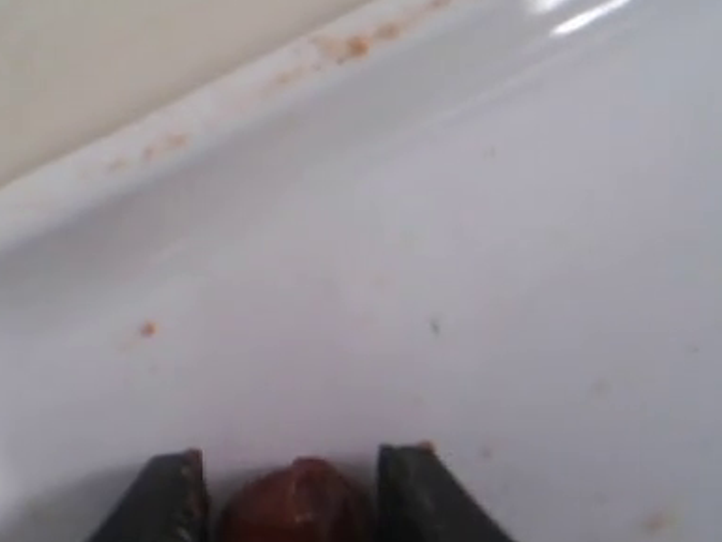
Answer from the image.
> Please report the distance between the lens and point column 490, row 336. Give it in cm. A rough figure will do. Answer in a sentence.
The estimated depth of point column 490, row 336 from the camera is 13 centimetres.
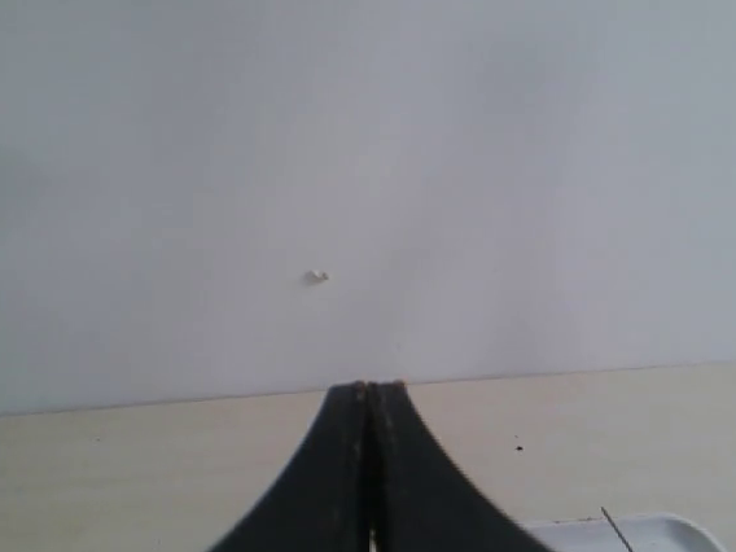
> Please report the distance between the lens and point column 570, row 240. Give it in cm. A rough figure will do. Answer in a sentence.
The estimated depth of point column 570, row 240 from the camera is 64 centimetres.
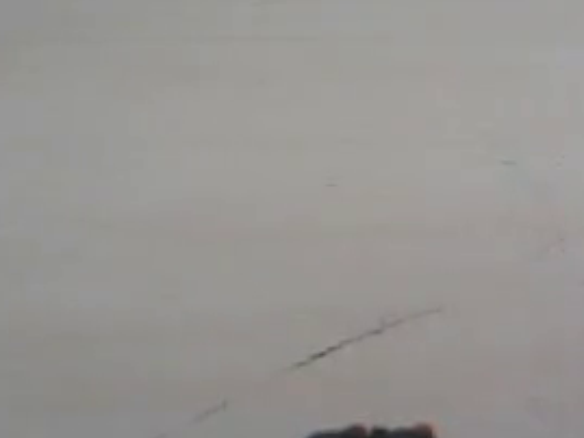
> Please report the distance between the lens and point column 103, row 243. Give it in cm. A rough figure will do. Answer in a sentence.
The estimated depth of point column 103, row 243 from the camera is 45 centimetres.
